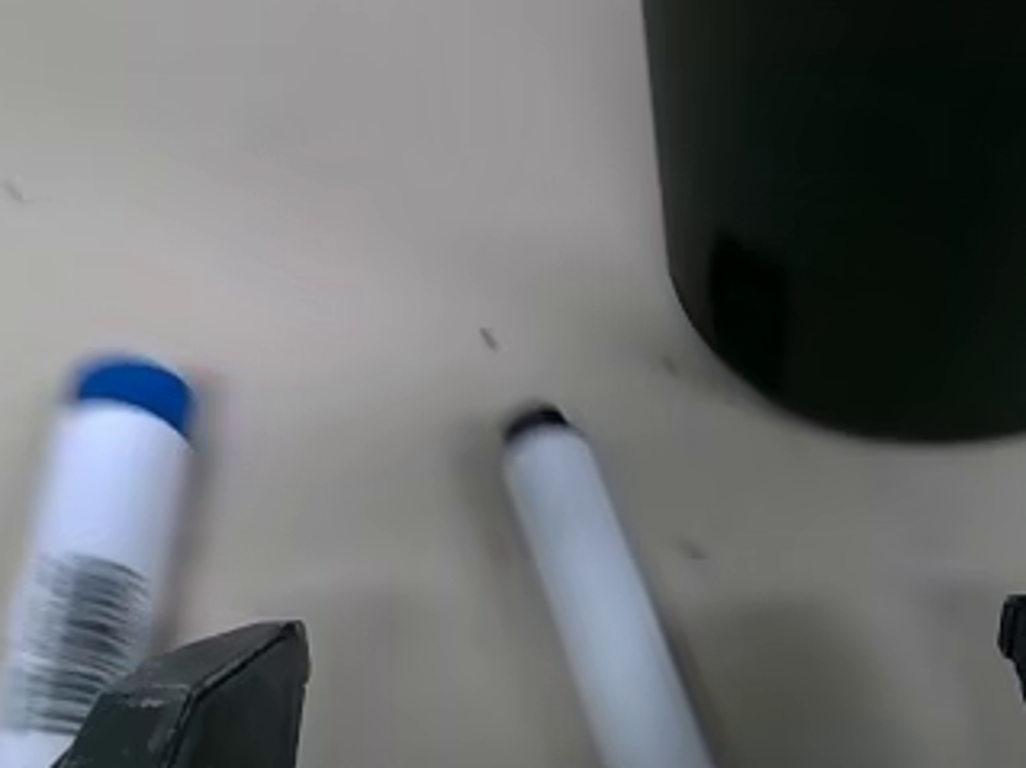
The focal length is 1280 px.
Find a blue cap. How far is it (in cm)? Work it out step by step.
Position in the image: (133, 380)
Endpoints: (77, 371), (194, 406)
Apparent size = sqrt((194 - 77)^2 + (406 - 371)^2) = 122 px
True size: about 1.3 cm
Distance = focal length * true size / apparent size = 1280 * 1.3 / 122 = 13.6 cm
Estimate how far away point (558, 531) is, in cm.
13.1
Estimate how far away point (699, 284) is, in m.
0.14
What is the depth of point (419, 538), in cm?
13.5
